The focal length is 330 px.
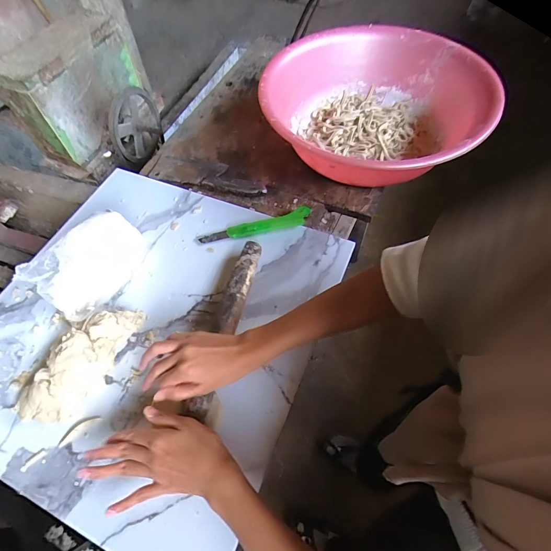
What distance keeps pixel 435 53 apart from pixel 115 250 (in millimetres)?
723

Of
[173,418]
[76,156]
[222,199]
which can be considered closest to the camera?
[173,418]

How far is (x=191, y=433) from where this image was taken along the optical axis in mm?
354

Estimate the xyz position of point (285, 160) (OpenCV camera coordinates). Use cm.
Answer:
(2.0, -23.0, 66.3)

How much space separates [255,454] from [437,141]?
658mm

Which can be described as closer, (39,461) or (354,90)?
(39,461)

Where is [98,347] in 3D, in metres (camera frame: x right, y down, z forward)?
(-0.231, 0.093, 0.430)

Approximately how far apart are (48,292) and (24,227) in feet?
2.744

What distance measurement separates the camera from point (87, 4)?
1.428 meters

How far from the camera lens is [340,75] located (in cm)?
73.5

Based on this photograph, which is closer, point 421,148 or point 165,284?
point 165,284

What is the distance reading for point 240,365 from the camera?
0.389 metres

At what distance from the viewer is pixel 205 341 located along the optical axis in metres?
0.403

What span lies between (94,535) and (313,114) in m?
0.791

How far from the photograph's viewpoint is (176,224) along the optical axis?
1.929ft

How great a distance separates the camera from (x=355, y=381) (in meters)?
1.234

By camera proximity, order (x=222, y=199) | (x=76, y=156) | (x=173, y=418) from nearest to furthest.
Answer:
(x=173, y=418)
(x=222, y=199)
(x=76, y=156)

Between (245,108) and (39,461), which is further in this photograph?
(245,108)

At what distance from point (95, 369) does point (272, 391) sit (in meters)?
0.235

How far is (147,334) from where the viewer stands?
0.486 meters

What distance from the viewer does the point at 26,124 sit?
84.8 centimetres

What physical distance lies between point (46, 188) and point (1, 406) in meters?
0.731

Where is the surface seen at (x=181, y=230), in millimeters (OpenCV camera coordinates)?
(-166, -78, 581)
